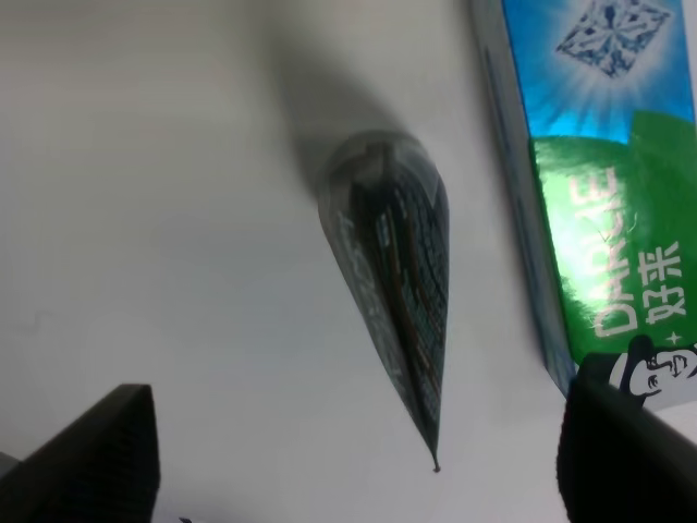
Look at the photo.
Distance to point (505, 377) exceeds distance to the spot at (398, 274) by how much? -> 0.143 m
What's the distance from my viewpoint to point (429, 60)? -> 0.248 m
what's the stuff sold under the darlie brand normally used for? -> brushing teeth
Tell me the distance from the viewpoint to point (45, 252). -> 0.279 m
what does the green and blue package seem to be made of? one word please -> cardboard
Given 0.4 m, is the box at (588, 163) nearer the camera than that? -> yes
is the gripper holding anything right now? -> no, the gripper's fingers are open with nothing held between them.
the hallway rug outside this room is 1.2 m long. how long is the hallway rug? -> the hallway rug is 1.2 m long.
